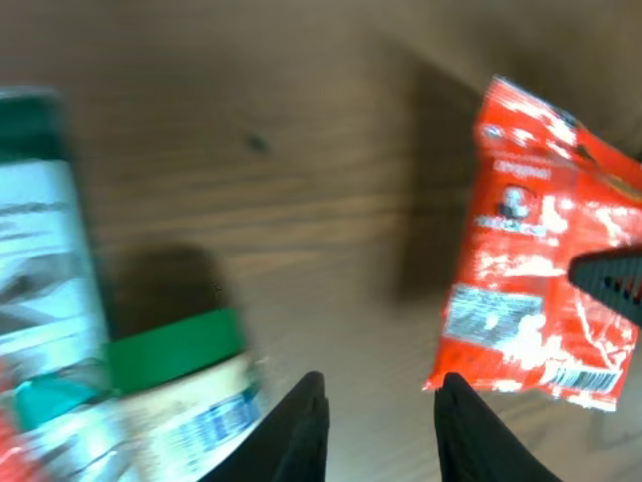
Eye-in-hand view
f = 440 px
1. How far forward along the gripper's pointing direction does the red snack bag seen at x=569, y=201 sit relative to the gripper's fingertips?
roughly 13.4 cm
2. Relative to where the hand is now, is the red snack bag seen at x=569, y=201 left or right?
right
